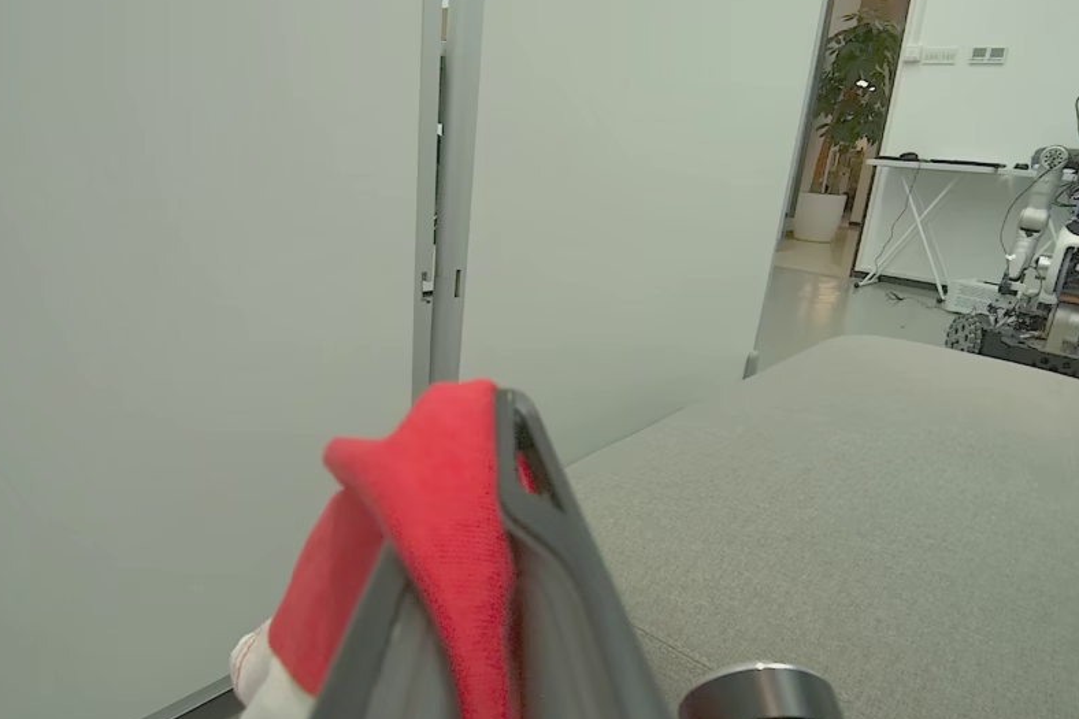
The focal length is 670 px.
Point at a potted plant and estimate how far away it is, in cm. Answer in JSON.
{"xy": [860, 103], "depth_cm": 398.4}
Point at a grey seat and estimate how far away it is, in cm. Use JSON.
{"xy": [909, 521], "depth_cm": 56.2}
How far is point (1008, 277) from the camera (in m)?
2.138
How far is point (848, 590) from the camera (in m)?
0.474
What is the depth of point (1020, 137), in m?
3.064
